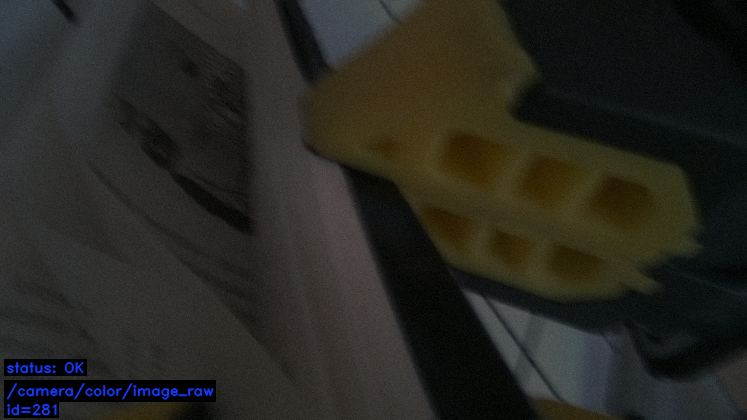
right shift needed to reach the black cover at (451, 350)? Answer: yes
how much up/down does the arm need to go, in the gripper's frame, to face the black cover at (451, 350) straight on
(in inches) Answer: up 1.2 inches
